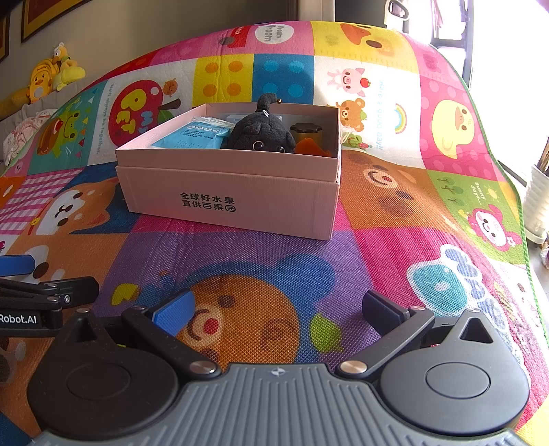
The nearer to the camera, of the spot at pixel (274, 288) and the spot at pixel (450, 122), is the spot at pixel (274, 288).
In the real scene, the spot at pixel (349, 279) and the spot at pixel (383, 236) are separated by 6.1 cm, point to point.
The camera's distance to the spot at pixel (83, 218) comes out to 23.1 cm.
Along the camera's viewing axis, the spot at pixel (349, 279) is 17.1 cm out.
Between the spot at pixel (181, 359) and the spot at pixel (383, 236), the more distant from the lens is the spot at pixel (383, 236).
